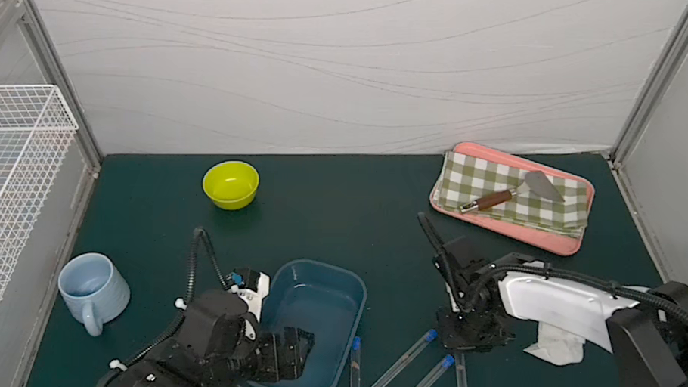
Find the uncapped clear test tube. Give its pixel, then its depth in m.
(354, 364), 0.917 m
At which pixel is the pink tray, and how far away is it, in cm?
(570, 246), 107.3 cm
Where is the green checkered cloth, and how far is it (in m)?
(460, 180), 1.190 m
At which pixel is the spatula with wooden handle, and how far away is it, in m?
(534, 183), 1.181 m
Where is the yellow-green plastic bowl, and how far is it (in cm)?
(229, 184), 114.6 cm
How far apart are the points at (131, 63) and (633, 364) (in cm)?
98.0
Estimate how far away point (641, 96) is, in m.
1.146
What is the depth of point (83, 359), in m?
0.919
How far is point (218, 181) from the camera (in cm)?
114.1
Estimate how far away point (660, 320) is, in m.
0.548
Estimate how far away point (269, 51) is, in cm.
109.2
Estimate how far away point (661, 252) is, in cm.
113.7
